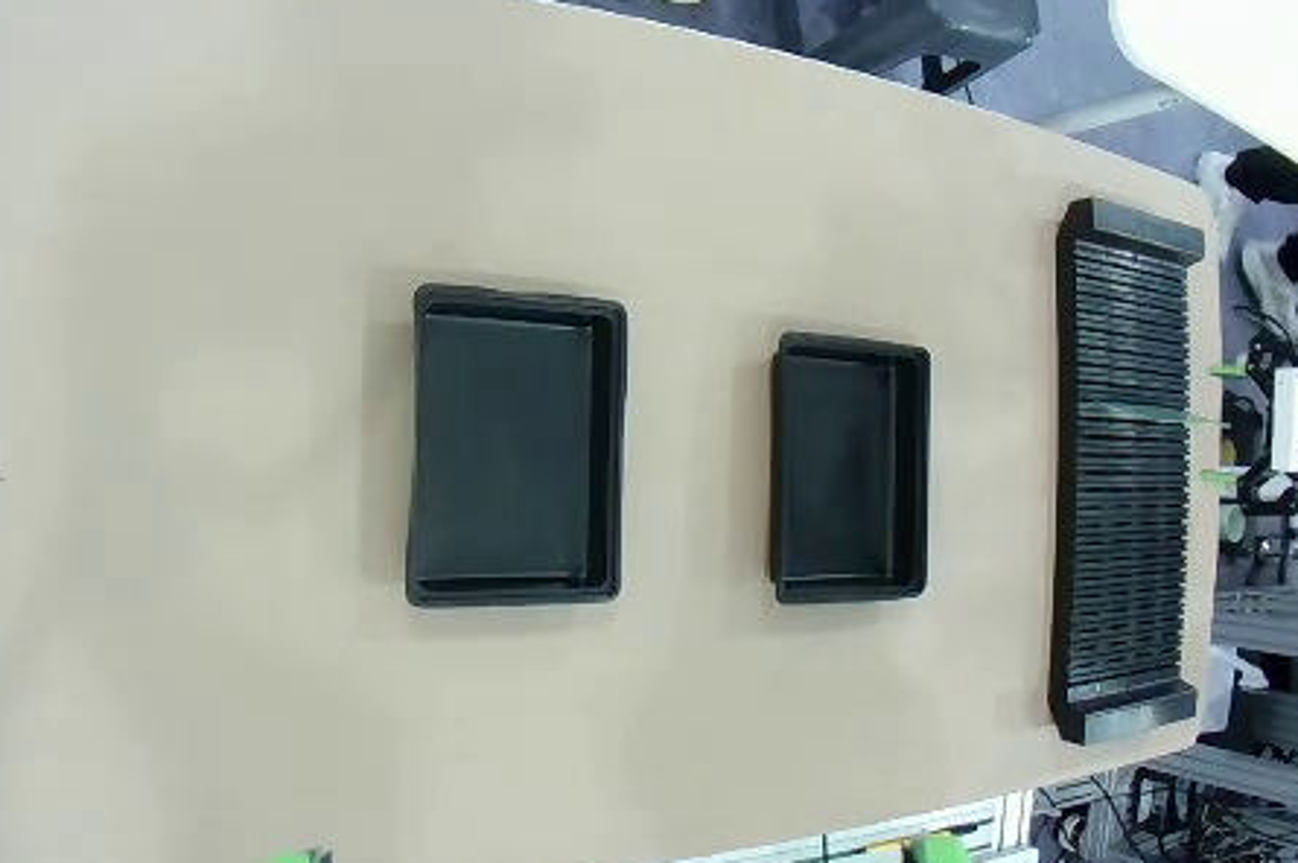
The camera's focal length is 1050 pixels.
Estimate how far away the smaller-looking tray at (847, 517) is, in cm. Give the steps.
Physical size ≈ 18.8 cm
Edges: (847, 600), (852, 341)
Size in the image = √((852 − 847)² + (600 − 341)²) = 259 px
Depth = focal length × physical size / size in the image = 1050 × 18.8 / 259 = 76.2 cm
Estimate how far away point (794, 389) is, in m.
0.74
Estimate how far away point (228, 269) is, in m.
0.57
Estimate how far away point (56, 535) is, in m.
0.54
